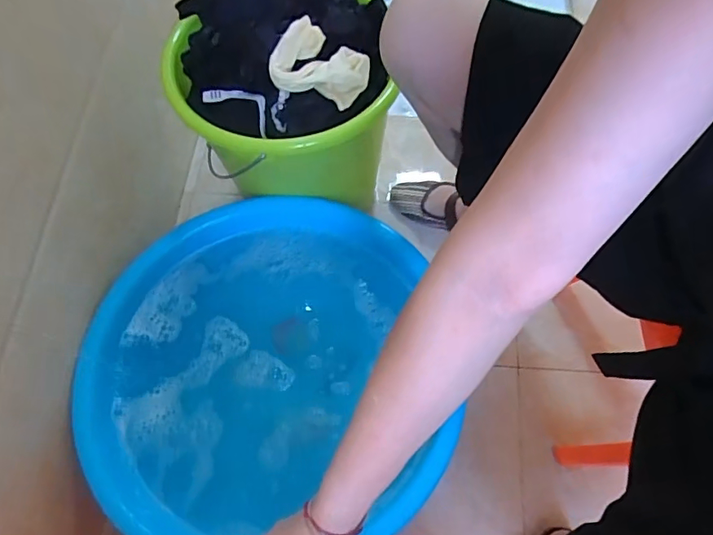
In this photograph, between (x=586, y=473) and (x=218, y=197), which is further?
(x=218, y=197)

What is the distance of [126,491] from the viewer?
592mm

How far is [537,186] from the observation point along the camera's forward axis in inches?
9.93

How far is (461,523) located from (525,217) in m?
0.571

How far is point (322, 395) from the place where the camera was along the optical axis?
634 mm

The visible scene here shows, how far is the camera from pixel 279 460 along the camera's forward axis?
1.995 feet

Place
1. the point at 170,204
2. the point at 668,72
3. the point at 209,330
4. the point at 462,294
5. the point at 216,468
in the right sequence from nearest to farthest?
the point at 668,72
the point at 462,294
the point at 216,468
the point at 209,330
the point at 170,204

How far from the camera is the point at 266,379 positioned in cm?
65.0

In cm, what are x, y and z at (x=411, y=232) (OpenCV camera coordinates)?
(9.9, -6.1, 88.2)

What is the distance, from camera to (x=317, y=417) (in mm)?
625

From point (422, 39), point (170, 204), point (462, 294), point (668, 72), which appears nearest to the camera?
point (668, 72)

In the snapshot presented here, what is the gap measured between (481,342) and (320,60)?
0.463 metres

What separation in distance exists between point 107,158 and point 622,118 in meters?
0.705

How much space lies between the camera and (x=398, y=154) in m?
1.012

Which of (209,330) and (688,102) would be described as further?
(209,330)

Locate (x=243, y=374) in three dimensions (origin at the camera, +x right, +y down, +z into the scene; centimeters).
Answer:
(-15.2, 14.6, 65.9)

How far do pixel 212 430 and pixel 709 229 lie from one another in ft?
1.895

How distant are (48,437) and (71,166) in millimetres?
348

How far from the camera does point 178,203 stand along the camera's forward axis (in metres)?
0.919

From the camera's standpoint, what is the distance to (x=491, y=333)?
310mm

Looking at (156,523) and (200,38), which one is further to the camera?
(200,38)

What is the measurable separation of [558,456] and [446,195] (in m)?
0.465

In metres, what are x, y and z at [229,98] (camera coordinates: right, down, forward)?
(-0.168, -0.223, 0.677)
